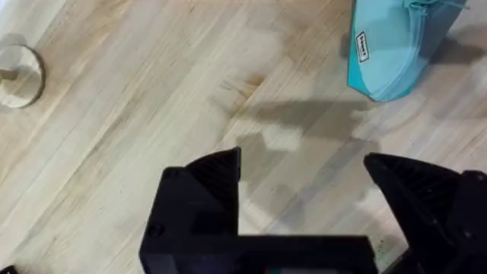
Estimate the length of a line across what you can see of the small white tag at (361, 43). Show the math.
Physical span ~ 3.2 cm
Edge pixels: (359, 33), (364, 60)
Span in pixels = sqrt((364 - 359)**2 + (60 - 33)**2) = 27 px
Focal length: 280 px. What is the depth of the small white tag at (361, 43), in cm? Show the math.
Distance from the camera = focal length * physical span / span in pixels = 280 * 3.2 / 27 = 33.2 cm
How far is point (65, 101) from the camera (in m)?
0.443
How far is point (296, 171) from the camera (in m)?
0.382
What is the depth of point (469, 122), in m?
0.344
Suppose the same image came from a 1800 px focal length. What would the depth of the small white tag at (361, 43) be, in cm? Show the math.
Distance from the camera = focal length * physical span / span in pixels = 1800 * 3.2 / 27 = 213.3 cm
